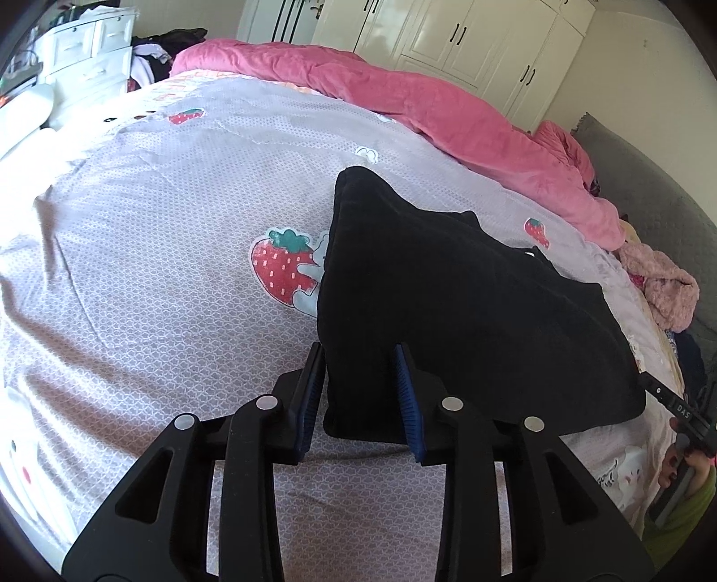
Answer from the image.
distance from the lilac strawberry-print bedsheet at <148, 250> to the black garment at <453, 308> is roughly 22.1 cm
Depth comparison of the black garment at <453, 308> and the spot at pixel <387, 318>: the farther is the black garment at <453, 308>.
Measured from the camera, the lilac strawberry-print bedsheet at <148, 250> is 15.4 cm away.
